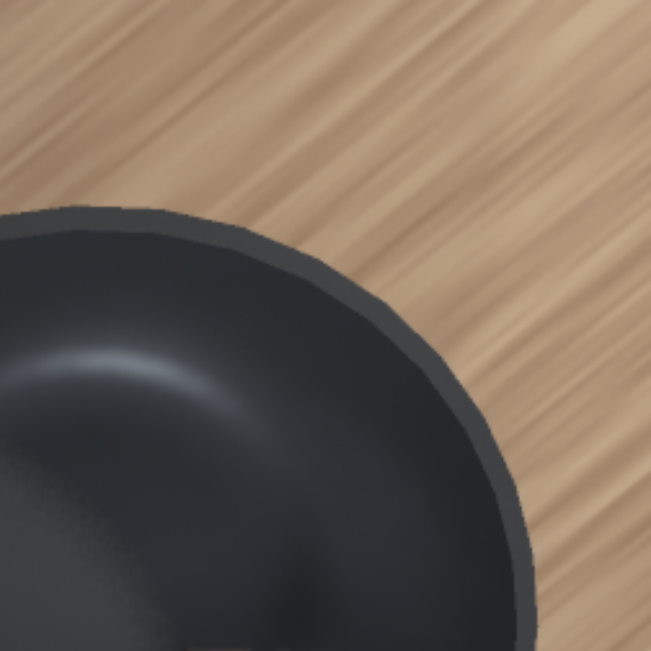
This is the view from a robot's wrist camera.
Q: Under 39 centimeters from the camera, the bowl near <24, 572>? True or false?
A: true
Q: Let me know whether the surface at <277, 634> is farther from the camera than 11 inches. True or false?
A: false
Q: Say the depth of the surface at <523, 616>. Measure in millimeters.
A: It's about 181 millimeters away.
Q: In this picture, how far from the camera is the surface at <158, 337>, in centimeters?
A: 18.3 centimeters.
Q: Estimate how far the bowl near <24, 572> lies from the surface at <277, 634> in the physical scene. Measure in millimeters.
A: My estimate is 41 millimeters.
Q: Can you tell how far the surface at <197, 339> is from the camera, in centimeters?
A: Estimated at 18.4 centimeters.
